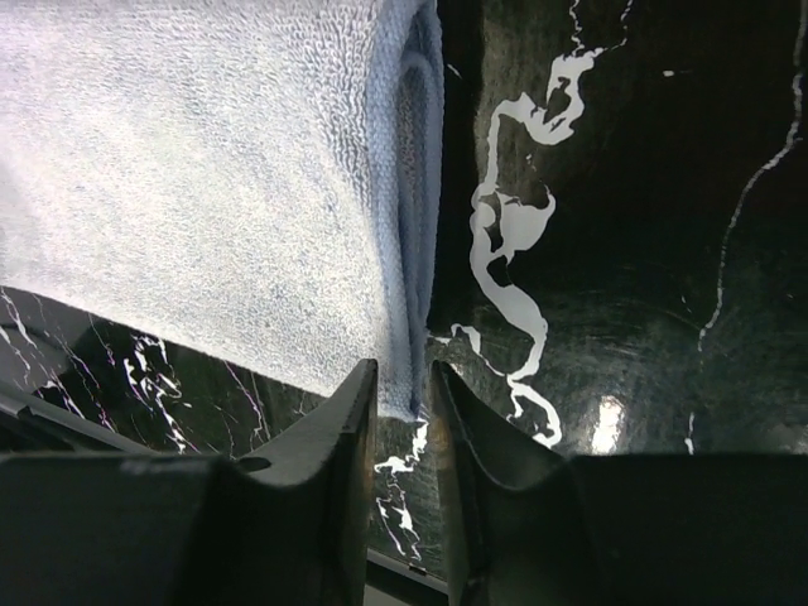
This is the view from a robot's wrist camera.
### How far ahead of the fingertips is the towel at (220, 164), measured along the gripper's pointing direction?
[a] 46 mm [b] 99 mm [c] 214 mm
a

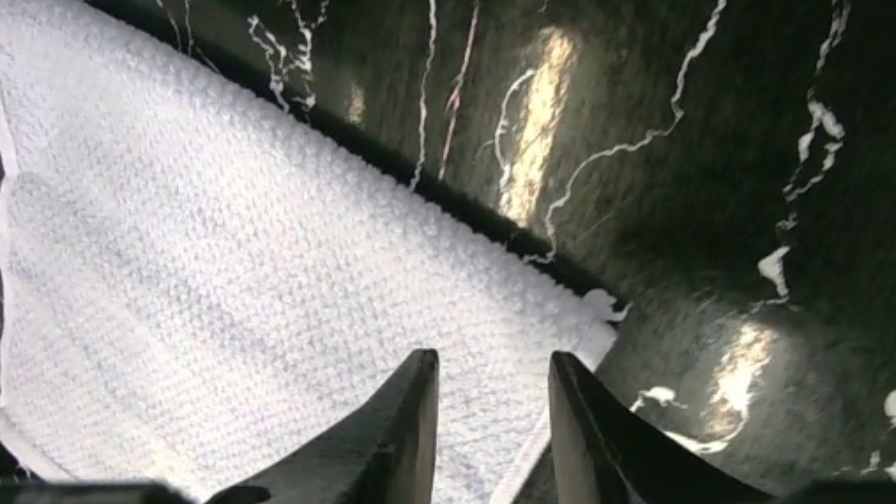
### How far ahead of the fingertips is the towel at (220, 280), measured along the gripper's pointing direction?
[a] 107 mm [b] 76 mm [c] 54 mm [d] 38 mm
b

